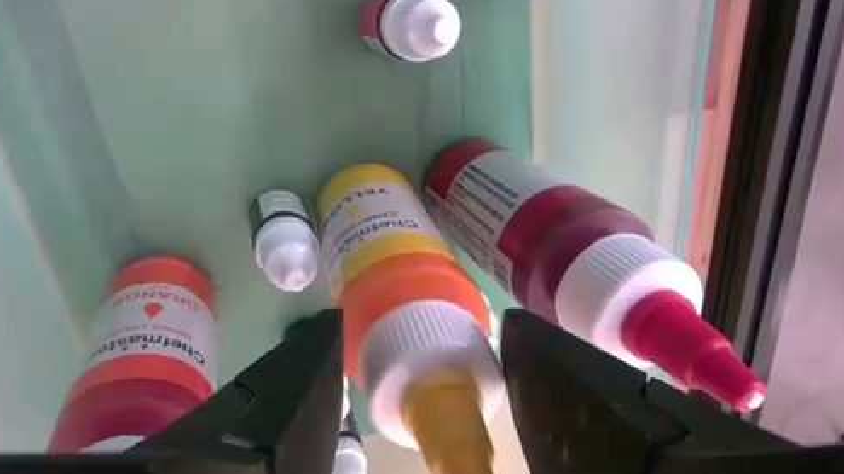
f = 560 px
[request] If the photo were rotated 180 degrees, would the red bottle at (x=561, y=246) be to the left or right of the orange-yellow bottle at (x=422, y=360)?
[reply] left
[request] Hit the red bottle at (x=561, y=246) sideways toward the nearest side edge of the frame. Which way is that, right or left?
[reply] right
